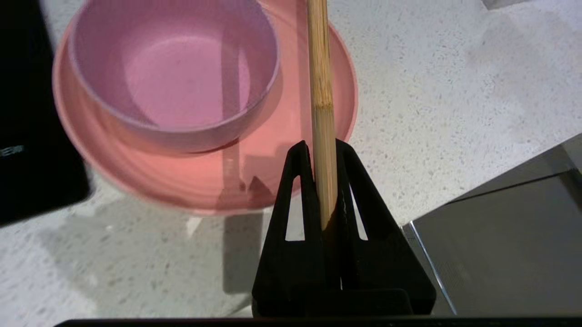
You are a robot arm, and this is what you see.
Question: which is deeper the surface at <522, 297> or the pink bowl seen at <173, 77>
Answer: The surface at <522, 297> sits farther back.

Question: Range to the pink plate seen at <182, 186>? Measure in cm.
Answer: Estimated at 19.0cm.

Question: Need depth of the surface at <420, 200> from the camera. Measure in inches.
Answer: Roughly 9.4in from the viewpoint.

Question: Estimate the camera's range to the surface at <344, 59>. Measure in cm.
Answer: Maybe 22.8cm.

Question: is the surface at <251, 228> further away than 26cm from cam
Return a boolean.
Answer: false

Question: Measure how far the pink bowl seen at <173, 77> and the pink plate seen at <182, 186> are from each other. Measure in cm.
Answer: Roughly 8.4cm.

